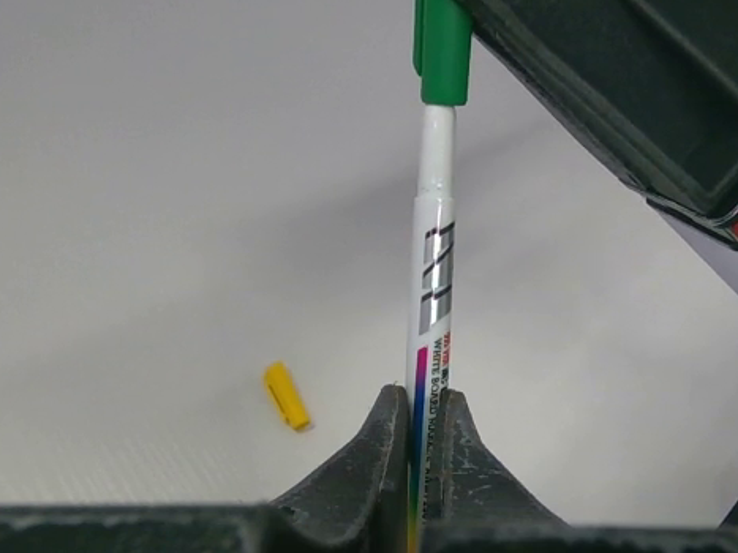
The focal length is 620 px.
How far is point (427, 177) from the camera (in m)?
0.135
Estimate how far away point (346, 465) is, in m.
0.097
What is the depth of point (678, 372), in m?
0.521
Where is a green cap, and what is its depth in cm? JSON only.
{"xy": [441, 19], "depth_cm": 13.2}
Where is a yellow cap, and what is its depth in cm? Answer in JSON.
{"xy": [278, 383], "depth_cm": 36.0}
